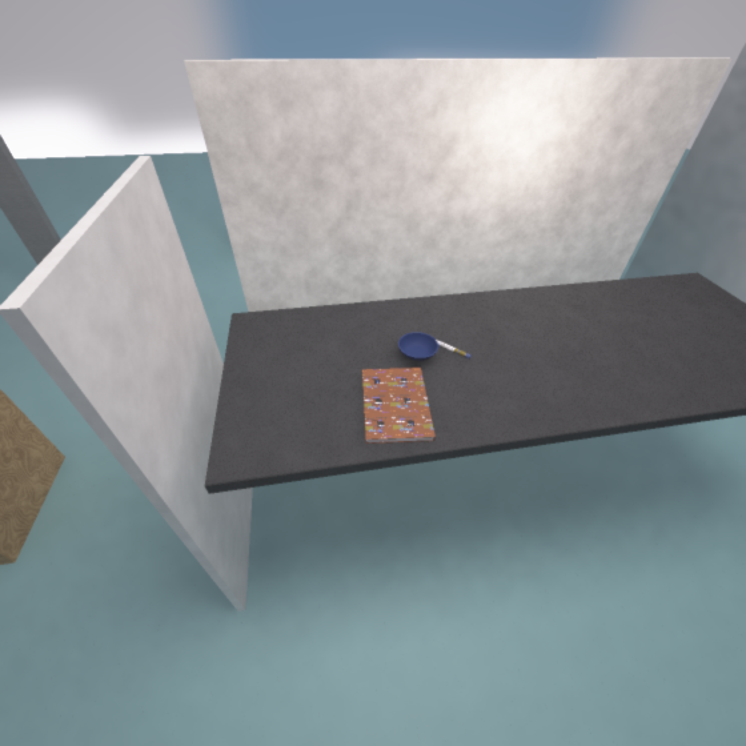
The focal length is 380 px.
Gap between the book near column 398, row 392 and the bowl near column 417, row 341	20 mm
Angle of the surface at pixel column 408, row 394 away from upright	90 degrees
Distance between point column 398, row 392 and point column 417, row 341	178 mm
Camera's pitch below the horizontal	44 degrees
